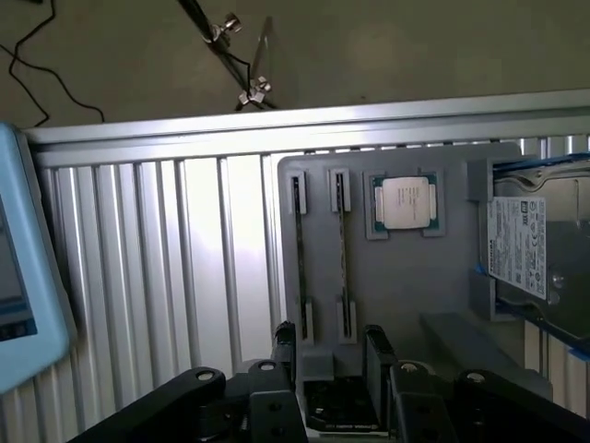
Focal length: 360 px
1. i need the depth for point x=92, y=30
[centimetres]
117.9 cm
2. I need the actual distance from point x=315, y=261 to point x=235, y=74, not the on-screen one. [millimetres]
437 mm
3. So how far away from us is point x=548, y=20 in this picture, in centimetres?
109.3 cm
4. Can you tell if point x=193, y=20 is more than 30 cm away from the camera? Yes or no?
Yes
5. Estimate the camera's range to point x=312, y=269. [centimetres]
31.7 cm
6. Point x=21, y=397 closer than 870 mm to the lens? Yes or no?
Yes
